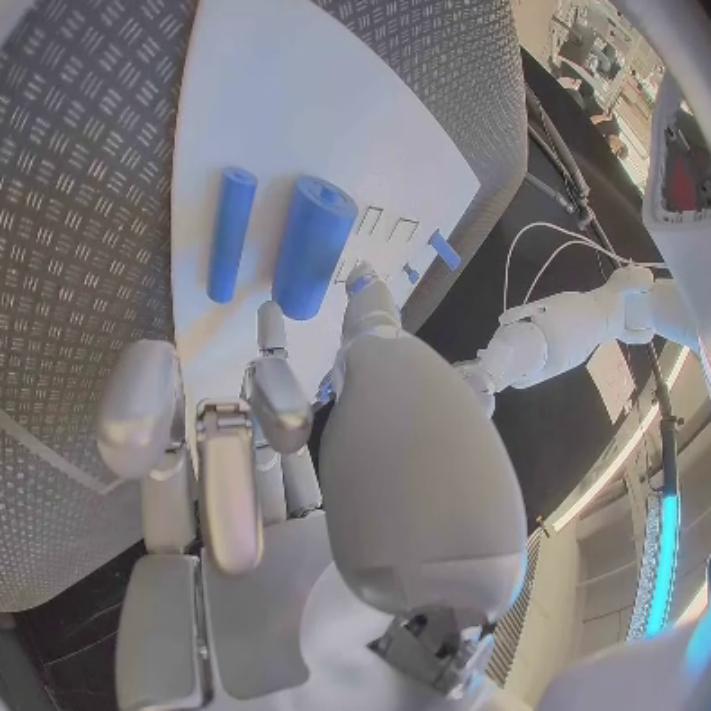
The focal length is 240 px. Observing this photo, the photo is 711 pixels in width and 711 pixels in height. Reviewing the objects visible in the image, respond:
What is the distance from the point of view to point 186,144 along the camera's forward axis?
6.1 cm

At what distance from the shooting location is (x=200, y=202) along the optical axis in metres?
0.08

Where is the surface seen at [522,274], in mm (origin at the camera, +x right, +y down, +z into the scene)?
(548, -214, 682)

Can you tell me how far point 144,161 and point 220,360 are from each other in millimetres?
118

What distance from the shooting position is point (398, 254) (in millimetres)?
255

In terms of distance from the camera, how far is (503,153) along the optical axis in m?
0.30

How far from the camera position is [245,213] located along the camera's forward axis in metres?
0.08

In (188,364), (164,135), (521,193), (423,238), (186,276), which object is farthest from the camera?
(521,193)

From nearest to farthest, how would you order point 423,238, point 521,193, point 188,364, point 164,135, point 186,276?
point 164,135
point 186,276
point 188,364
point 423,238
point 521,193

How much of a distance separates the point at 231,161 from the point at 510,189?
2.149 ft

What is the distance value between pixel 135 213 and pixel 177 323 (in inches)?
2.13

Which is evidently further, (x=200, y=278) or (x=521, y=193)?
(x=521, y=193)

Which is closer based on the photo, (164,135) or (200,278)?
(164,135)

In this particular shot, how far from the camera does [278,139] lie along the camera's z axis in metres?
0.09

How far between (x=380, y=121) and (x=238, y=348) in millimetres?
152

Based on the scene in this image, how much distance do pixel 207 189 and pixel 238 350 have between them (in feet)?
0.34

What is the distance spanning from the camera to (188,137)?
60mm

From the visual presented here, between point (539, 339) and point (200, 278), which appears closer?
point (200, 278)

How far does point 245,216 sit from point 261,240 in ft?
0.11

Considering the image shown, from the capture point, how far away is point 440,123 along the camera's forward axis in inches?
6.37

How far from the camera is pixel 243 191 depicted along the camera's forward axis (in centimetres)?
7.7

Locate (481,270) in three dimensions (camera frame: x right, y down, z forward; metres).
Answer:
(0.424, -0.227, 0.746)

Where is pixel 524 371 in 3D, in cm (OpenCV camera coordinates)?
(26.5, 1.7, 33.2)
